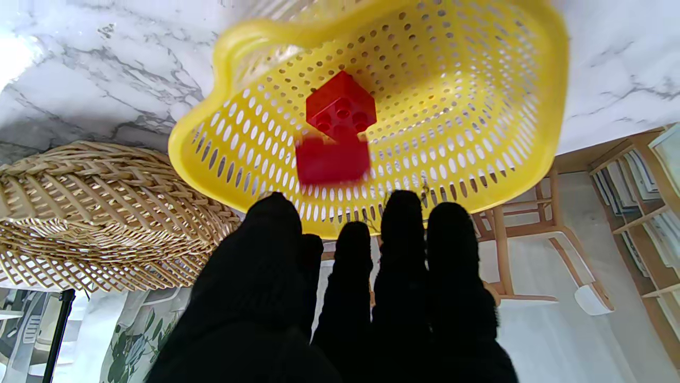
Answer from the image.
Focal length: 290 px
- With pixel columns counted from the left edge, is the wicker basket at (130, 221)'s column minus the centre column positive or negative?
- Negative.
- If this image were projected onto a see-through screen, is the yellow basket at (457, 61) on the left or right for viewers behind the screen?
- Left.
